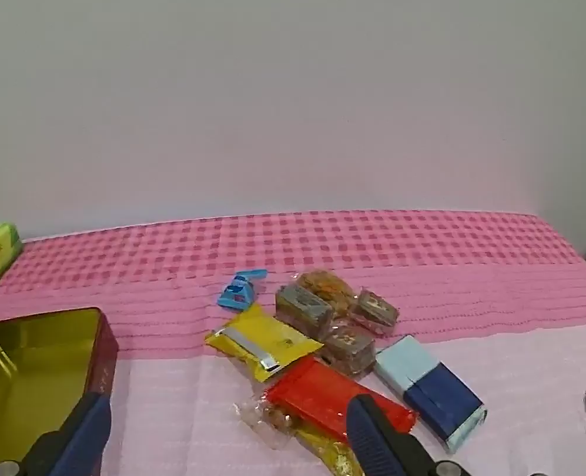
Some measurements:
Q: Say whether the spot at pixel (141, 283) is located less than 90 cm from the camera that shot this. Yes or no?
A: Yes.
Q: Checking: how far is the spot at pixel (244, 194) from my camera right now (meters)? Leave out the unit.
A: 0.575
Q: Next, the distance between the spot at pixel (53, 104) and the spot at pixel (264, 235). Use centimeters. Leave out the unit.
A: 40.1
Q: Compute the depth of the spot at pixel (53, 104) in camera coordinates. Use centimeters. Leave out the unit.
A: 45.7
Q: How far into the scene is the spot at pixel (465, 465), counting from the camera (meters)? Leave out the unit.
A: 0.230
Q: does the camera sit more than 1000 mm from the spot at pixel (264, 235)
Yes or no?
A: No.
